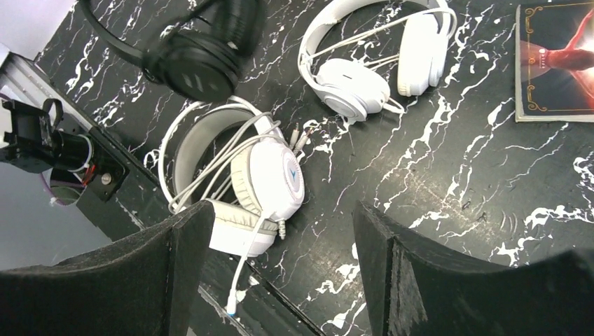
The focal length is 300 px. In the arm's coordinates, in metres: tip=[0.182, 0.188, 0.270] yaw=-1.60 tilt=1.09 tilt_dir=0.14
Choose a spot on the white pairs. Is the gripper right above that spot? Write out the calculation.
White pairs: at (273, 216)
Going straight down, the gripper lands at: (350, 220)
Error right in the image ≈ -0.076 m
Error up in the image ≈ 0.004 m
Image right, in the arm's axes = (cos(yaw), sin(yaw)) = (cos(-1.60), sin(-1.60)) = (-0.029, -1.000)
Image up, in the arm's axes = (-sin(yaw), cos(yaw)) = (1.000, -0.029)
Move = error right * image right + error up * image up = -0.076 * (-0.029, -1.000) + 0.004 * (1.000, -0.029) = (0.006, 0.076) m
Goal = tip + move = (0.182, 0.188) + (0.006, 0.076) = (0.188, 0.264) m
Distance to move = sqrt(0.006^2 + 0.076^2) = 0.076 m
Lined up (within 0.02 m)? 0.076 >= 0.02, so no
